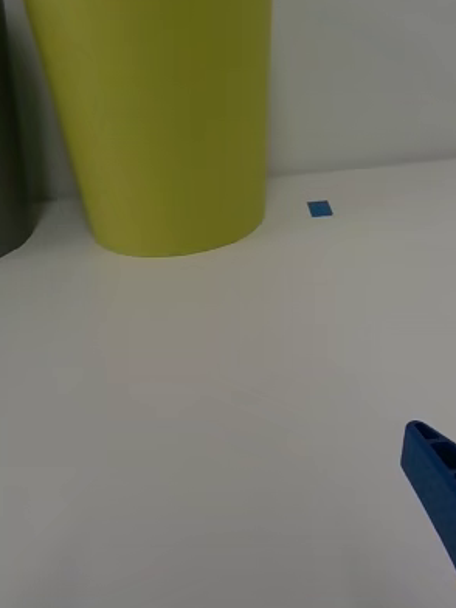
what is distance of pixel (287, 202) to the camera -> 575 mm.
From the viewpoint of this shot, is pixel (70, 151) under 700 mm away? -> yes
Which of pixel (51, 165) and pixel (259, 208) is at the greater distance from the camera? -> Farther: pixel (51, 165)
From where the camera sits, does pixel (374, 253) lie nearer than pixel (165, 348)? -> no
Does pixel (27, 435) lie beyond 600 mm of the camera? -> no
